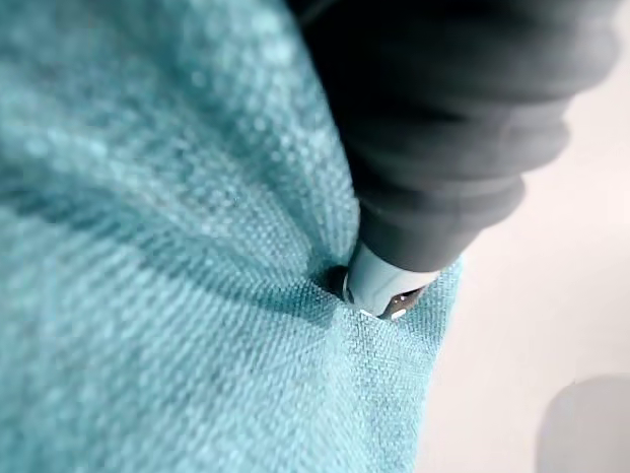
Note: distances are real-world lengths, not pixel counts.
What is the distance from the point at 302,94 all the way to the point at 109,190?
0.260 feet

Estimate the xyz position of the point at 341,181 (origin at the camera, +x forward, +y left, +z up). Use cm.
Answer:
(12.1, -1.0, 2.2)

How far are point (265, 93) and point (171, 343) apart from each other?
10.0 cm

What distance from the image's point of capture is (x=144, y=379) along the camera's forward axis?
0.376 feet

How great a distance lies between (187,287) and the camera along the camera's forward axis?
0.132 metres

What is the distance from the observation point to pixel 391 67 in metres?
0.049

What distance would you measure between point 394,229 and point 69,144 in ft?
0.388

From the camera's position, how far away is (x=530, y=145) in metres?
0.071

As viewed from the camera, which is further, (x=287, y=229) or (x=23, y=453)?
(x=287, y=229)

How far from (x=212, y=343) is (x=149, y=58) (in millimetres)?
106

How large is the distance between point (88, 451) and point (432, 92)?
0.466 ft

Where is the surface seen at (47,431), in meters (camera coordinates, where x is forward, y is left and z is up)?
(0.093, 0.082, -0.060)

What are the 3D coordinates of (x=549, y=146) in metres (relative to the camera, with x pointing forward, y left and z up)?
(0.071, -0.054, 0.021)

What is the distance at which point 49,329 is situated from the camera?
0.104 meters

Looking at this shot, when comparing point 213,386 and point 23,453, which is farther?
point 213,386

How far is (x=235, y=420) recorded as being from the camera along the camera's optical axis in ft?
0.424

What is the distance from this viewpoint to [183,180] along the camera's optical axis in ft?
0.404

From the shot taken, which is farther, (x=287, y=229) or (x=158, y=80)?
(x=287, y=229)

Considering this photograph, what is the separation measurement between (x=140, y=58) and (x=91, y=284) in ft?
0.262

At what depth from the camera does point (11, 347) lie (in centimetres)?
9.5

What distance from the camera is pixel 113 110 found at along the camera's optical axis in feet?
0.355
